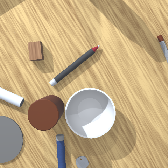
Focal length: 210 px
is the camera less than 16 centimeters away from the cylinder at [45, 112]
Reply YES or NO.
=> NO.
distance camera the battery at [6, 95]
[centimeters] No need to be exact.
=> 41 centimeters, roughly.
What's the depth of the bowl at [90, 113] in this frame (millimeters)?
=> That's 426 millimeters.
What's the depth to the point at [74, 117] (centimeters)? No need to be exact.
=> Approximately 42 centimeters.
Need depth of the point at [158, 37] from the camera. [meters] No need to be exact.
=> Roughly 0.42 meters from the viewpoint.
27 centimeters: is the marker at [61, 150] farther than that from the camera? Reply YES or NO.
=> YES.
